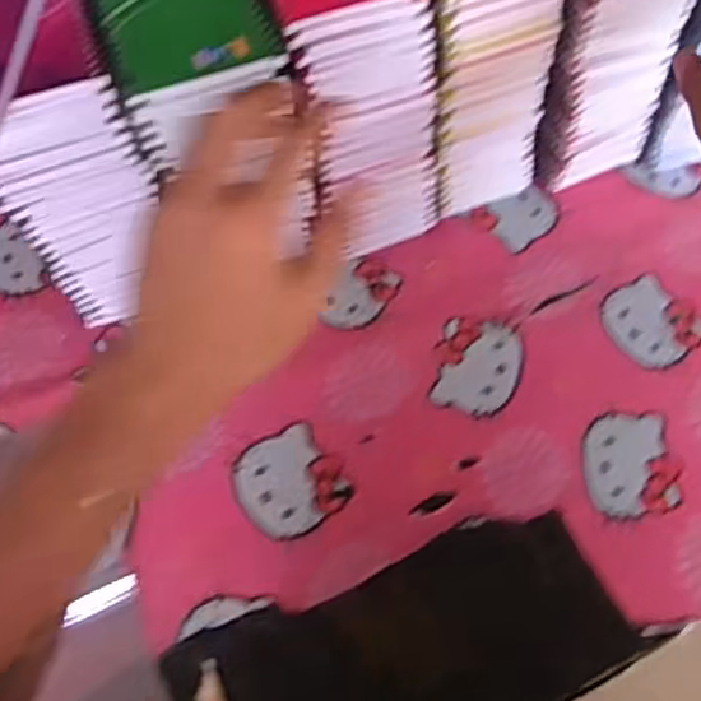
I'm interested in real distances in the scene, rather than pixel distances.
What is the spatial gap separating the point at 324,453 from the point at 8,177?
0.949 feet

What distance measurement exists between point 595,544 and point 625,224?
0.290m

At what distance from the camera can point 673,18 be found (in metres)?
0.570

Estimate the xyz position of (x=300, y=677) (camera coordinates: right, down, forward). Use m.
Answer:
(-0.032, 0.219, 0.594)

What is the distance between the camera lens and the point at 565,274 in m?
0.700

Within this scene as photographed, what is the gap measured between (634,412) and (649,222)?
19.0 cm

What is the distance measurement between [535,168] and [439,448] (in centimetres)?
26.3

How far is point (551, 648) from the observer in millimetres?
592

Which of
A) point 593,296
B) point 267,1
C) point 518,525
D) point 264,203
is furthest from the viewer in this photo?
point 593,296

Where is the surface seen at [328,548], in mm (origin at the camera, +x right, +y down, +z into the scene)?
(-14, 142, 624)

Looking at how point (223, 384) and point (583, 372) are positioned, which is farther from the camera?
point (583, 372)

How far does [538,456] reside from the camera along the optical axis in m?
0.636

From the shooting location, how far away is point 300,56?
492 mm

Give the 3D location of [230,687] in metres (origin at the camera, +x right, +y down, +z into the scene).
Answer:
(-0.077, 0.222, 0.590)

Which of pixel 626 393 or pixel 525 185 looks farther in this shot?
pixel 525 185

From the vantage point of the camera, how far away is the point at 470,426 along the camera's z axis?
25.69 inches

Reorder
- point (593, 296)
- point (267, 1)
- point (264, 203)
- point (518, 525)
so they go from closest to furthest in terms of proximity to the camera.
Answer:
point (264, 203), point (267, 1), point (518, 525), point (593, 296)

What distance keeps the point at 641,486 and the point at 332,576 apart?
0.787ft

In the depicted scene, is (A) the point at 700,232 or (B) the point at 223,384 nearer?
(B) the point at 223,384

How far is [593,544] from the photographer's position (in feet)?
1.994

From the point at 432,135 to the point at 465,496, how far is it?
272mm

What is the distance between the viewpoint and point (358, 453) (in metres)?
0.647

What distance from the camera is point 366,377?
66.9 centimetres
